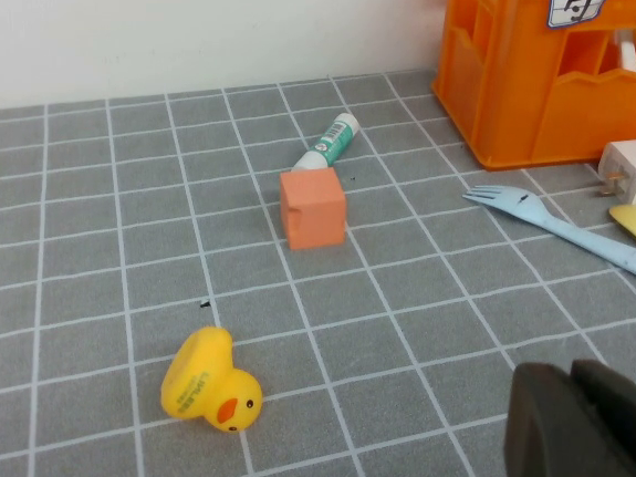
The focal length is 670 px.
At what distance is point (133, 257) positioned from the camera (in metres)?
0.428

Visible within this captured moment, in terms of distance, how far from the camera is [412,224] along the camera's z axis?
1.501 feet

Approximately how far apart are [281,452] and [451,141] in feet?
1.015

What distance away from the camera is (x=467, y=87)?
1.709 ft

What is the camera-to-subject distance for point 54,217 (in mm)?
458

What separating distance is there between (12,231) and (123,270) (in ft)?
0.297

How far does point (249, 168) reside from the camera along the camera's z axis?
0.507 metres

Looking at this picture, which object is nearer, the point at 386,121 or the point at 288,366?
the point at 288,366

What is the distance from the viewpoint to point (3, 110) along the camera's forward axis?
57.0 centimetres

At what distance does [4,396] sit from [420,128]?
36.7cm

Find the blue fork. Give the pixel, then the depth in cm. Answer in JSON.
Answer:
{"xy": [570, 231], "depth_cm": 44.3}

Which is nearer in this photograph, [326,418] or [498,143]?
[326,418]

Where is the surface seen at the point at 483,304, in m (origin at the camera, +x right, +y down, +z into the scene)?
(0.098, 0.039, 0.399)

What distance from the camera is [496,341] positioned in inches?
14.85

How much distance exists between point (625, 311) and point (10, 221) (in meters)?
0.396

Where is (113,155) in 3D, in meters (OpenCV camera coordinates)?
(-0.159, -0.065, 0.519)

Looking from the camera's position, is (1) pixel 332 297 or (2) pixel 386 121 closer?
(1) pixel 332 297

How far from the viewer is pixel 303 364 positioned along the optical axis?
14.28 inches
